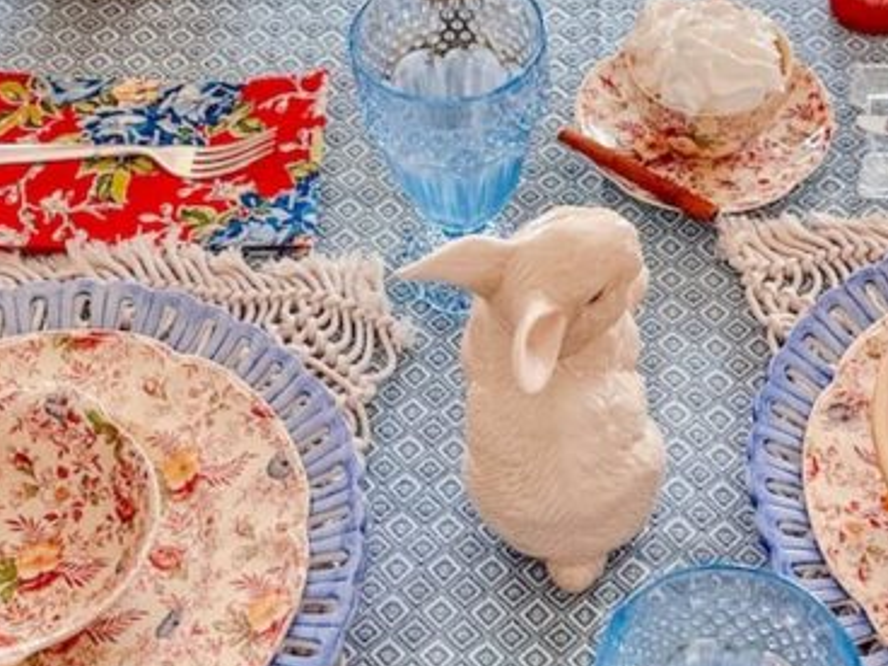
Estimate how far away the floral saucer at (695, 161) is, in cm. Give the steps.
Edges: (572, 122), (834, 132)
Actual span ≈ 14.9 cm
Apparent span = √((834 - 572)² + (132 - 122)²) = 262 px
Focal length ≈ 1830 px
Distance = focal length · actual span / apparent span = 1830 · 14.9 / 262 = 104.1 cm
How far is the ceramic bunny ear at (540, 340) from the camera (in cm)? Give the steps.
Edges: (549, 301), (523, 393)
Actual span ≈ 3.9 cm
Apparent span = √((549 - 523)² + (393 - 301)²) = 96 px
Distance = focal length · actual span / apparent span = 1830 · 3.9 / 96 = 74.3 cm
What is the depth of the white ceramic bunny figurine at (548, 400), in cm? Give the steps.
Edges: (469, 235), (583, 592)
Actual span ≈ 16.5 cm
Apparent span = √((583 - 469)² + (592 - 235)²) = 375 px
Distance = focal length · actual span / apparent span = 1830 · 16.5 / 375 = 80.5 cm
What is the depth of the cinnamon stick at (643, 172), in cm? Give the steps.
Edges: (557, 132), (716, 220)
Actual span ≈ 10.0 cm
Apparent span = √((716 - 557)² + (220 - 132)²) = 182 px
Distance = focal length · actual span / apparent span = 1830 · 10.0 / 182 = 100.5 cm
